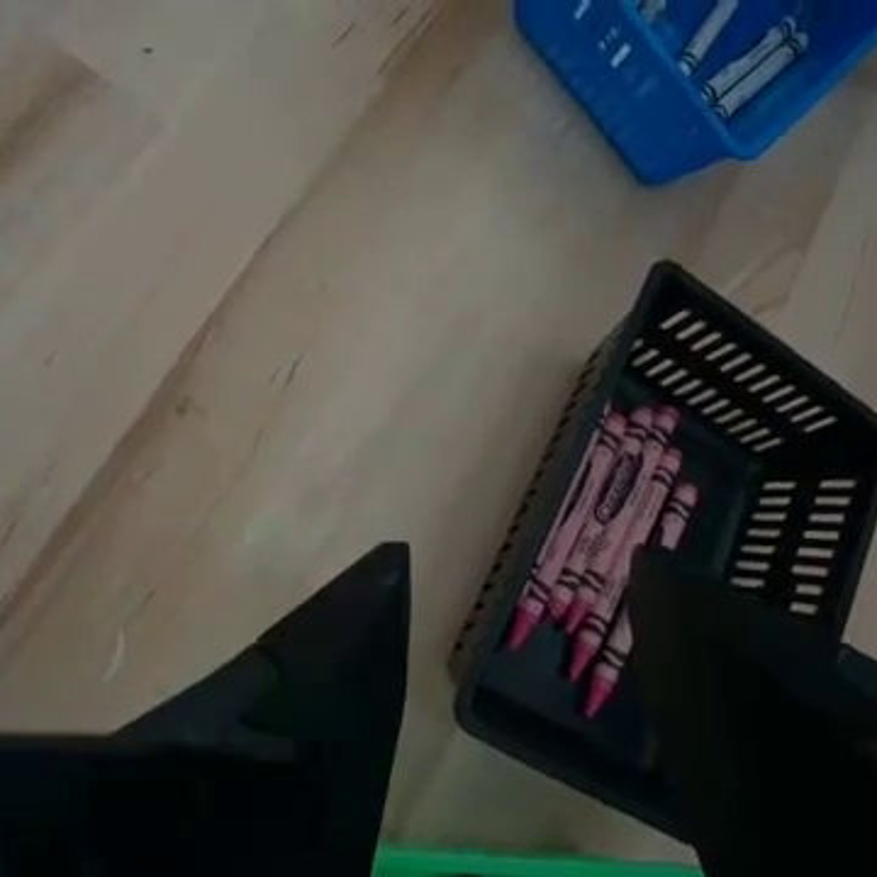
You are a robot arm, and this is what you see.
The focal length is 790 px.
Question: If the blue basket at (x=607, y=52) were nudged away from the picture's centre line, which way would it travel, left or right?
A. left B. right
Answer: B

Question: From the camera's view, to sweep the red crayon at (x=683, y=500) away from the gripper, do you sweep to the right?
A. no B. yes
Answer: B

